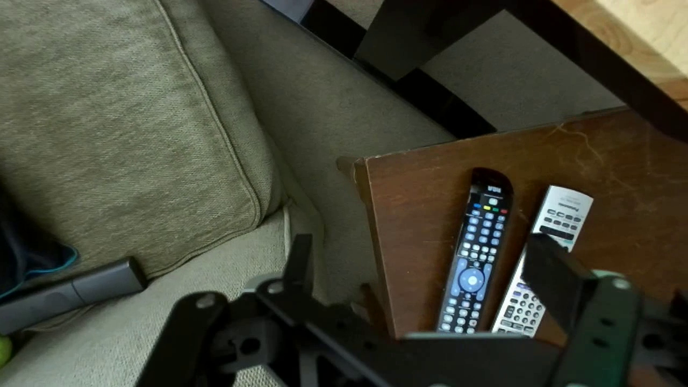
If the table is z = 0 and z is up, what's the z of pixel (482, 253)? 3.0 cm
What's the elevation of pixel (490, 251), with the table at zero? 3.1 cm
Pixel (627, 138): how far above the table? 0.0 cm
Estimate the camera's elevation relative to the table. 41.6 cm
